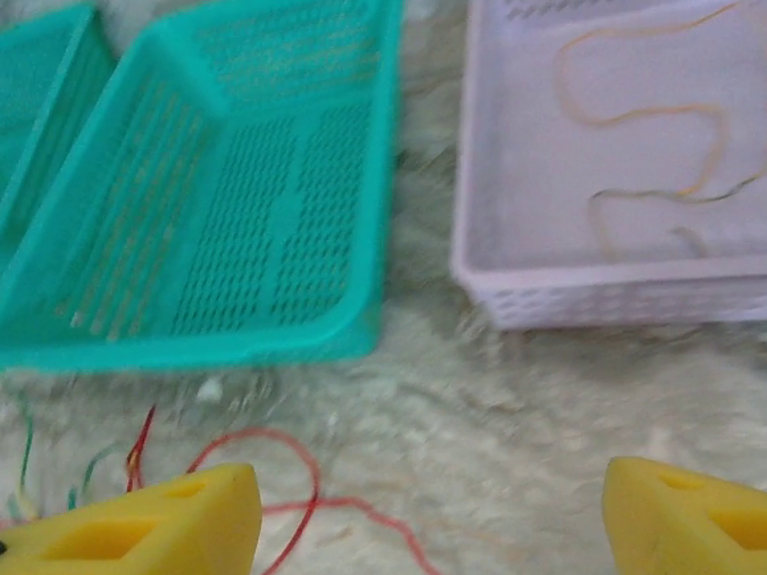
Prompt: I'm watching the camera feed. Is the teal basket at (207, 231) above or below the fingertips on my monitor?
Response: In the image, the teal basket at (207, 231) is above the fingertips.

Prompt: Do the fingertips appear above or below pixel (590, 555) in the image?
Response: The fingertips appear above pixel (590, 555) in the image.

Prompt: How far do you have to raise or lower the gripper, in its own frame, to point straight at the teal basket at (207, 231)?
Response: Shift 7.7 centimetres down.

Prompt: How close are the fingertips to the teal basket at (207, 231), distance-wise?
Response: Distance is 42.7 centimetres.

